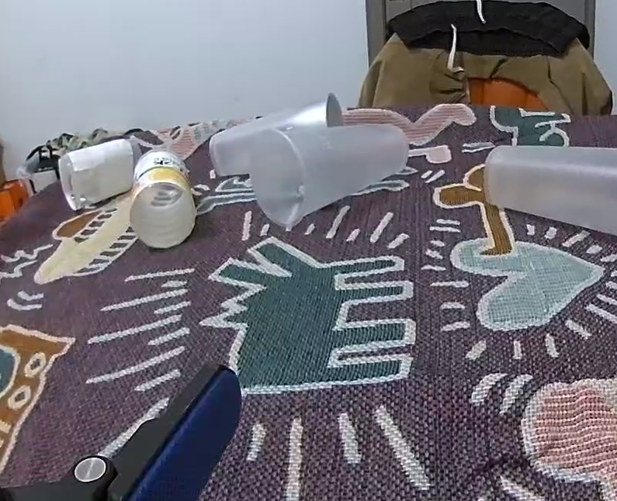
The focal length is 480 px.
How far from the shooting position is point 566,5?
145.5 centimetres

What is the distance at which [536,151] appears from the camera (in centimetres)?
36.4

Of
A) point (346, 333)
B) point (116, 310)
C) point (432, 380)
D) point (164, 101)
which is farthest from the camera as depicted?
point (164, 101)

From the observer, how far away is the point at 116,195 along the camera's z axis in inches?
22.55

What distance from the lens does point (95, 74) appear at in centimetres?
193.9

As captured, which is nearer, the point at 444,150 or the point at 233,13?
the point at 444,150

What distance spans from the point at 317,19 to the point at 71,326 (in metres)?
1.638

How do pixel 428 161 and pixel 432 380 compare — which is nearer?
pixel 432 380

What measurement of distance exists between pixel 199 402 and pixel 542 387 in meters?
0.181

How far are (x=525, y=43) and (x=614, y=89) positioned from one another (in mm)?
698

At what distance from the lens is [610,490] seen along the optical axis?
0.521 ft

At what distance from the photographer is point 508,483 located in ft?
0.589

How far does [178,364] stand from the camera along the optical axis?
0.961 ft

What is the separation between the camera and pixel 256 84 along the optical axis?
1.854m

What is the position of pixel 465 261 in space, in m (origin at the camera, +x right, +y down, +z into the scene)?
(0.114, 0.009, 0.338)

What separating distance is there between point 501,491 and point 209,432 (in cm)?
14.4

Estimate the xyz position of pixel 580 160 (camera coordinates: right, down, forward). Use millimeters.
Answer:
(211, -72, 327)

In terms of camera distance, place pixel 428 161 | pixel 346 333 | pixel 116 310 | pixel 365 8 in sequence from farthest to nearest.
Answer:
pixel 365 8, pixel 428 161, pixel 116 310, pixel 346 333

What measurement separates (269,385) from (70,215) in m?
0.409

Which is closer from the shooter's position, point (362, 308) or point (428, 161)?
point (362, 308)

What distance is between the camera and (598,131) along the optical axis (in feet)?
1.639

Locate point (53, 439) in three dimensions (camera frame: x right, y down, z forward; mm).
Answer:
(-162, 111, 246)

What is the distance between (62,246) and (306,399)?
1.183 feet
